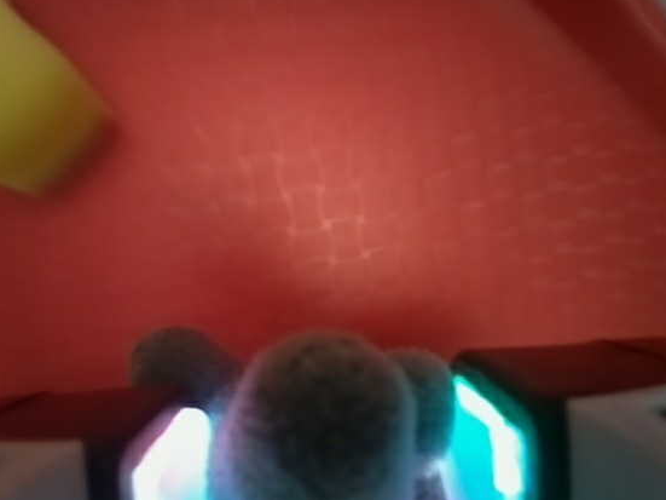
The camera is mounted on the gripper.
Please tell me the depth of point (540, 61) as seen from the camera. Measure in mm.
Point (540, 61) sits 103 mm from the camera.
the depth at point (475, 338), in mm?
Relative to the camera, point (475, 338) sits at a depth of 103 mm.
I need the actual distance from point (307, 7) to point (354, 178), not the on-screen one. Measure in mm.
The Euclidean distance from point (307, 7) to point (354, 178) measures 42 mm.
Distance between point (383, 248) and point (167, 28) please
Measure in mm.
The distance of point (383, 248) from point (167, 28) is about 73 mm.
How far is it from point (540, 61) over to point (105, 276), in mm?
Between point (540, 61) and point (105, 276), the distance is 120 mm.
